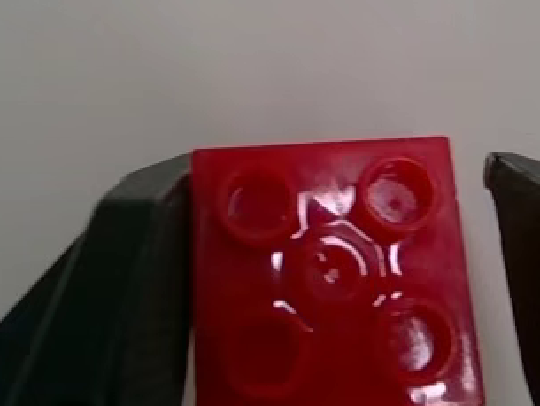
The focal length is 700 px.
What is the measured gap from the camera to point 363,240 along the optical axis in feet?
0.273

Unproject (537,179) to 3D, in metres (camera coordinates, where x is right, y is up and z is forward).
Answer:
(0.033, 0.003, 0.084)

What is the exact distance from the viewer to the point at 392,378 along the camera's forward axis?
82 millimetres

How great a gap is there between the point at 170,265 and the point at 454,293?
0.108 feet

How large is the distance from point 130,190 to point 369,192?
2.8cm

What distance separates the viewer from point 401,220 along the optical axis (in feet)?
0.277

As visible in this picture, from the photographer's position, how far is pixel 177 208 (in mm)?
82

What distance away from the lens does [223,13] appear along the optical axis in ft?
0.418

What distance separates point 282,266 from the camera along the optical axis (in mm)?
85

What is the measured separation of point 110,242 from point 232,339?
0.069 ft

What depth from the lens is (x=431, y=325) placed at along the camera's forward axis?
0.082 meters

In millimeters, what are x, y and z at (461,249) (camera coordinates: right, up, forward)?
(23, -5, 84)

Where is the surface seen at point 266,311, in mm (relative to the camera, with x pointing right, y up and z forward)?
(0, -12, 84)

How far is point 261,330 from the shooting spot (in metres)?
0.084

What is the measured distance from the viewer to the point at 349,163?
85 millimetres
